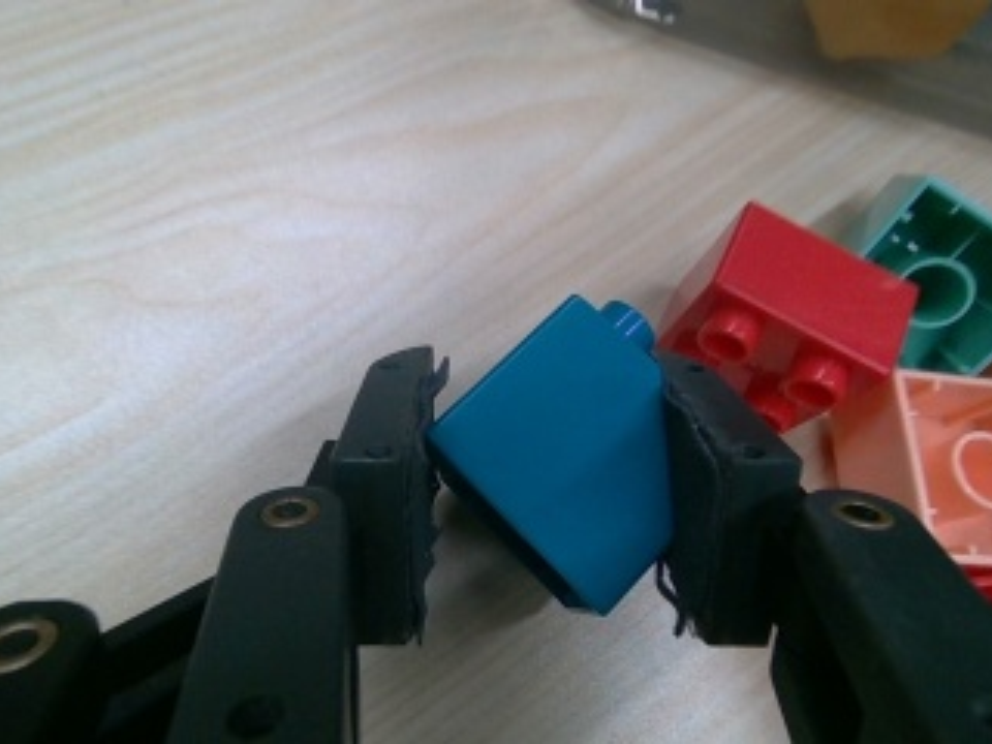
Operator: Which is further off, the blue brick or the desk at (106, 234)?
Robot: The desk.
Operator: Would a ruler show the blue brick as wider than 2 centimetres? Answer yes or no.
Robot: Yes.
